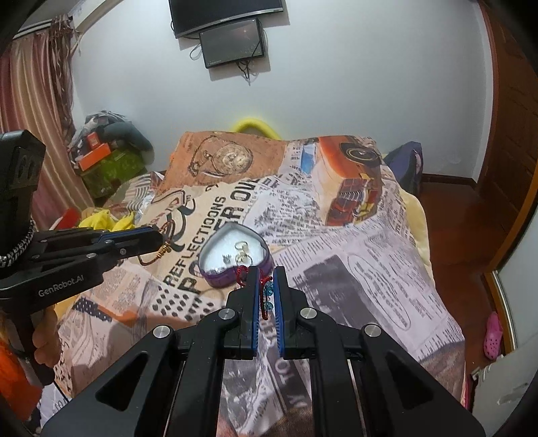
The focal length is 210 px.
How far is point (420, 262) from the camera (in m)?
0.26
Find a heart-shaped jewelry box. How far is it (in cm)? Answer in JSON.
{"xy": [232, 252], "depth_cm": 29.6}
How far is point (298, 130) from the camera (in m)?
1.33
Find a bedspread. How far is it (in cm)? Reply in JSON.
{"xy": [353, 269], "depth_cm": 25.3}
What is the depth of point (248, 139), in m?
0.78
